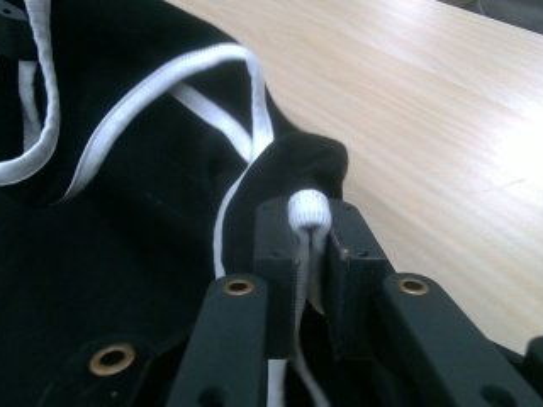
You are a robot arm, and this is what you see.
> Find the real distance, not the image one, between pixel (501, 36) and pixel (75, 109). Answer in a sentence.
From pixel (501, 36) to pixel (75, 109) it is 14.4 in.
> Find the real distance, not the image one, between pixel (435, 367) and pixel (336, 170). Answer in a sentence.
From pixel (435, 367) to pixel (336, 170) it is 4.3 in.
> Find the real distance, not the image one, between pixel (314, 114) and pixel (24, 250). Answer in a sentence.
From pixel (314, 114) to pixel (24, 250) it is 8.8 in.
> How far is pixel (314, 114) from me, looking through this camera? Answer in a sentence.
Pixel (314, 114) is at a depth of 11.5 in.
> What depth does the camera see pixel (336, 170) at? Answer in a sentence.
The range from the camera to pixel (336, 170) is 6.2 in.
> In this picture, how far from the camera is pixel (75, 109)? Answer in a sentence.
Measured from the camera, pixel (75, 109) is 7.0 in away.
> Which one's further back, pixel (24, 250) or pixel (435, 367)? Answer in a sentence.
In terms of distance to the camera, between pixel (24, 250) and pixel (435, 367) the larger belongs to pixel (24, 250).
